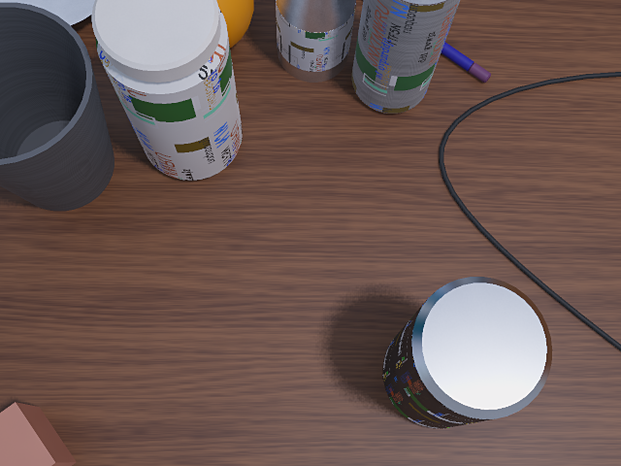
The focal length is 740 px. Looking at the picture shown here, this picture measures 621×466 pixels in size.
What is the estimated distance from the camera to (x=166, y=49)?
0.349 m

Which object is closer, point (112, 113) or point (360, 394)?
point (360, 394)

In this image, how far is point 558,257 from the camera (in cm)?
47.4

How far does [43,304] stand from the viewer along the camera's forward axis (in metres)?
0.457

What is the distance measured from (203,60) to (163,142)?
0.077 m

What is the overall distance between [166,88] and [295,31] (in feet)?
0.393

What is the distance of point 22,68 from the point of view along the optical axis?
0.436 metres

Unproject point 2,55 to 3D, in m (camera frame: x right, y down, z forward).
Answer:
(-0.172, -0.099, 0.422)

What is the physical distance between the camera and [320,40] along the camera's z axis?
0.455 m

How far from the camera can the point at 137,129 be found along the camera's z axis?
0.426 metres

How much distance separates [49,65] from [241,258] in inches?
6.27

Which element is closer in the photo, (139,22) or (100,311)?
(139,22)

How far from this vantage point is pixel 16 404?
0.401 metres

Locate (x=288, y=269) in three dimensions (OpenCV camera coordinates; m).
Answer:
(-0.014, 0.023, 0.467)

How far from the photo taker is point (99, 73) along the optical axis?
50.3cm

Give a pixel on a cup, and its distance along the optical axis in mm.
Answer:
(21, 104), 461 mm

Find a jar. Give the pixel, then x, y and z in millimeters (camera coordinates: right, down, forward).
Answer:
(173, 81), at (-67, -74, 362)

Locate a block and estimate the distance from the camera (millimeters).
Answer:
(14,441), 396 millimeters

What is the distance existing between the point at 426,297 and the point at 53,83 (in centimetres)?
26.3
